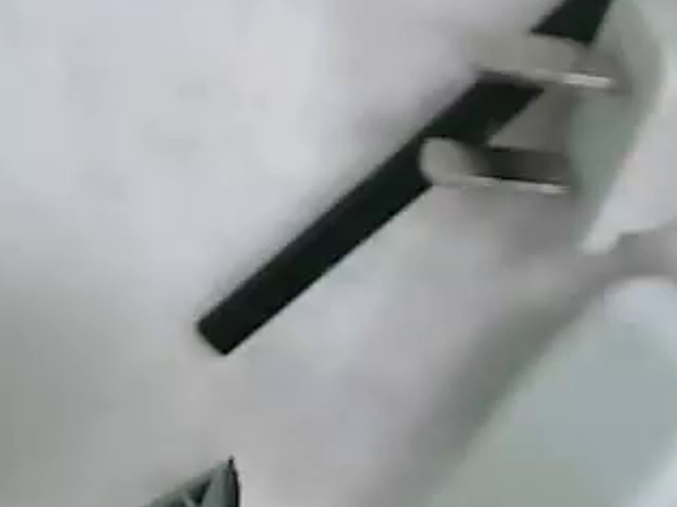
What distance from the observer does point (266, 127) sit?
0.324 ft

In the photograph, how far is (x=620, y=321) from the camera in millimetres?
111

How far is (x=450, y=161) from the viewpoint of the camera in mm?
100

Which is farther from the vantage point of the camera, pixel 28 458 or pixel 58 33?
pixel 28 458

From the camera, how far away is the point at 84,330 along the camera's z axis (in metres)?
0.11

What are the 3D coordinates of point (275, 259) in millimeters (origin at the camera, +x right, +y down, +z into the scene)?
(-7, 1, 107)

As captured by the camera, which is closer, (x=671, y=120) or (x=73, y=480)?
(x=671, y=120)

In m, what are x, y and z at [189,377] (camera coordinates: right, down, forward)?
(-0.018, 0.015, 0.114)

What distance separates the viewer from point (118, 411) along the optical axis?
0.12 m

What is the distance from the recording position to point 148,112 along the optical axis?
96mm

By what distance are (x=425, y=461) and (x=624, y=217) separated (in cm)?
4.3

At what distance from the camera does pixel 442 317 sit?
0.12 metres

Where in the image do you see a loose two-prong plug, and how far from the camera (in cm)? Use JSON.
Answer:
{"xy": [671, 131], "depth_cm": 10.0}

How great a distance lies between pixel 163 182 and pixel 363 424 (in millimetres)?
42

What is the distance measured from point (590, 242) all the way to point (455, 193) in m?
0.01

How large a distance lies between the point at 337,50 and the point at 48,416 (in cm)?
5.5

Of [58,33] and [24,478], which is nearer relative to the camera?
[58,33]

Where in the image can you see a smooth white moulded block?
(585, 475)

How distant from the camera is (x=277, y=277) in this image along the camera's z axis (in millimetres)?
107
